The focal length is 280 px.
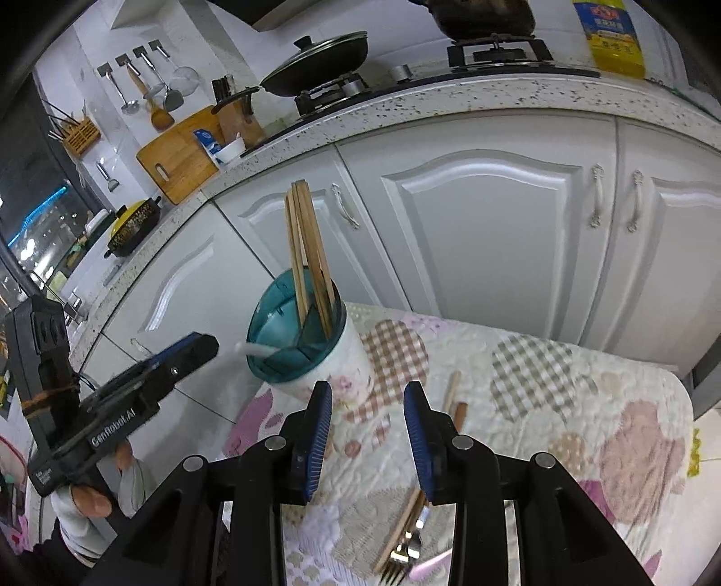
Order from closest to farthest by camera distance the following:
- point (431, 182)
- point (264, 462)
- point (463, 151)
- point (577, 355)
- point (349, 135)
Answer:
1. point (264, 462)
2. point (577, 355)
3. point (463, 151)
4. point (349, 135)
5. point (431, 182)

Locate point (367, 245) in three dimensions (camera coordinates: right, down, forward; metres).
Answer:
(0.008, -0.159, 0.581)

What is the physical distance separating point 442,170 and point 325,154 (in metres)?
0.20

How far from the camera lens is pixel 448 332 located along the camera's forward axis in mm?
335

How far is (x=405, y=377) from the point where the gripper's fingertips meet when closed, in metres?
0.20

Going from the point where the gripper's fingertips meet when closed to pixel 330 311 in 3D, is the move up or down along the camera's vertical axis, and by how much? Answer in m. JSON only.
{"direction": "up", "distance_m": 0.045}

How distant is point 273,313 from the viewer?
1.035 ft

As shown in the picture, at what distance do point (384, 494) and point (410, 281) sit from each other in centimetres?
47.4

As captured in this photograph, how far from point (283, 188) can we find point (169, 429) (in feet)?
2.30

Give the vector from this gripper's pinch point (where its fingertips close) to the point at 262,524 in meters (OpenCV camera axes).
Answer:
(-0.025, 0.013, -0.079)

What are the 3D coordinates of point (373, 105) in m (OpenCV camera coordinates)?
(0.014, -0.293, 0.297)

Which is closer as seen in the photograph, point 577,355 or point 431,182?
point 577,355

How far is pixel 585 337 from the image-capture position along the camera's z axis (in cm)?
49.6

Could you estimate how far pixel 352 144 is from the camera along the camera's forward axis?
1.270 feet

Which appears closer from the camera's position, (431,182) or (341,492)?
(341,492)

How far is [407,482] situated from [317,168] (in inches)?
19.89

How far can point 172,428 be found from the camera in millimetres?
607

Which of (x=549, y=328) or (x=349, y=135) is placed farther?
(x=549, y=328)

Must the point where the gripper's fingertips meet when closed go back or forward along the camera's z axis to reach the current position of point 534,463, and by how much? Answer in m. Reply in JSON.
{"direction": "back", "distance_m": 0.064}

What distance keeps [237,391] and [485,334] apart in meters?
0.76

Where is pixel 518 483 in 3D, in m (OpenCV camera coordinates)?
(0.047, 0.050, 0.064)

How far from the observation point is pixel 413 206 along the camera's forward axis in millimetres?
451

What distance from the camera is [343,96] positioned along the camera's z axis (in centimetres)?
53.9

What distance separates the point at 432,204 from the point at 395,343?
0.817 feet

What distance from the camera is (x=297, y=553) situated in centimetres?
22.4

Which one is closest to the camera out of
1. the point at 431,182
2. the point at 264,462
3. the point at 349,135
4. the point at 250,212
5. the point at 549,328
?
the point at 264,462

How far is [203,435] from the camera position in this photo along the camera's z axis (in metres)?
0.69
